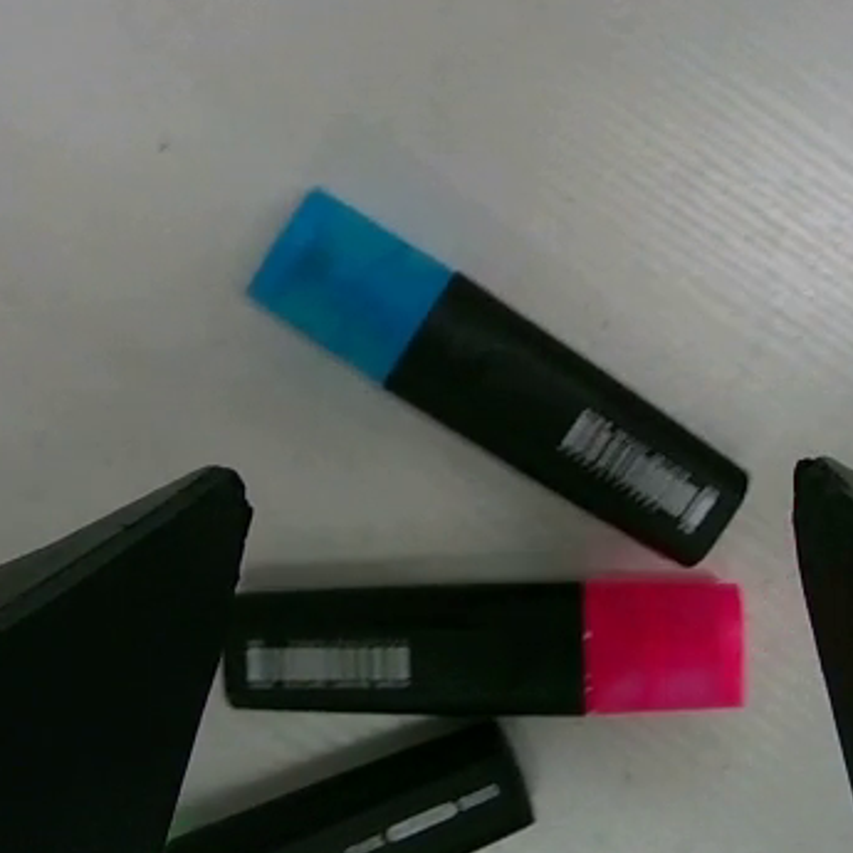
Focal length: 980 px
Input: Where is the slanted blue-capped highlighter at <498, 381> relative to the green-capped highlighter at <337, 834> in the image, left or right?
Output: right
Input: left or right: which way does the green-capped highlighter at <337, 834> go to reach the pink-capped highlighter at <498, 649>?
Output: right
